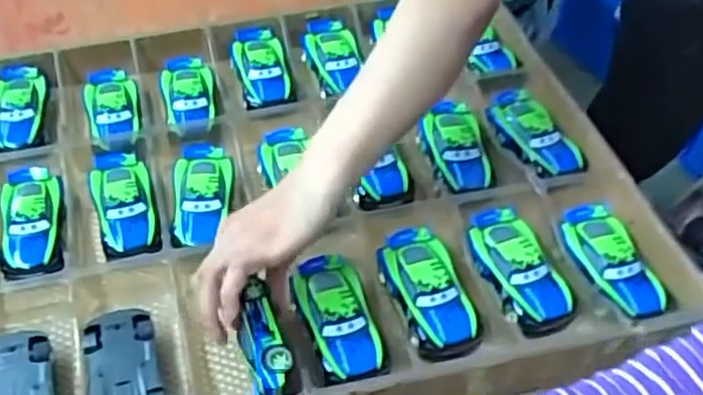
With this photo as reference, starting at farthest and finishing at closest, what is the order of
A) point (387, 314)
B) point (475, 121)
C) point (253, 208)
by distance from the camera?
point (475, 121)
point (387, 314)
point (253, 208)

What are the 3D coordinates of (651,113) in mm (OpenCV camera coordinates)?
(387, -108, 993)

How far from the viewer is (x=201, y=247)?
0.582m

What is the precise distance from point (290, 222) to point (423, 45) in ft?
0.575

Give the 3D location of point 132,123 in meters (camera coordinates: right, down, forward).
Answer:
(-0.222, -0.075, 0.713)

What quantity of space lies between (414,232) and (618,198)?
7.37 inches

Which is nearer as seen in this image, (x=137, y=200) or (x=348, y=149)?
(x=348, y=149)

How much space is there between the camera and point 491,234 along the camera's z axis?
626 millimetres

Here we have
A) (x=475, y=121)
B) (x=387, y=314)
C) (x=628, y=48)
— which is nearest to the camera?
(x=387, y=314)

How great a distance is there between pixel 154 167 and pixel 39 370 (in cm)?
22.4

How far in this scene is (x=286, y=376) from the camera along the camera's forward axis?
1.619ft

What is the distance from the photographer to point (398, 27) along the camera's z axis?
0.568 metres

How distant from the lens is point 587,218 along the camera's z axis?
644 mm

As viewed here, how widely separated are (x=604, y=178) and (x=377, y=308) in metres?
0.241

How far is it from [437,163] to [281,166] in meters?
0.147

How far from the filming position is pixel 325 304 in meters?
0.565

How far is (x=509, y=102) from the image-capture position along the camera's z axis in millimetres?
740

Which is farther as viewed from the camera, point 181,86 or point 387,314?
point 181,86

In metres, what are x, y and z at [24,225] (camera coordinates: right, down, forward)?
(-0.288, 0.024, 0.607)

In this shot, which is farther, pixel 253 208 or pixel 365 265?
pixel 365 265

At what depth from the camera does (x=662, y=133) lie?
1.018 metres

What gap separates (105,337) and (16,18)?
0.527 metres

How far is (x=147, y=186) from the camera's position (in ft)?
2.116
